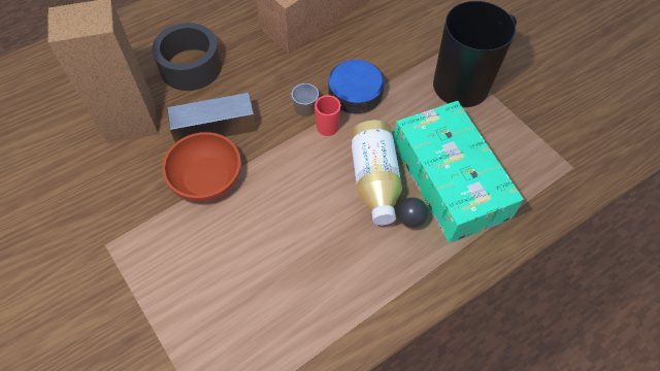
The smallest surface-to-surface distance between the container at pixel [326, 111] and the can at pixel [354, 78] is 1.9 cm.
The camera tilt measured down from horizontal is 60 deg.
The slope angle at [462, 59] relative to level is 88 deg.
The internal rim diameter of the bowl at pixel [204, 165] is 9.9 cm.
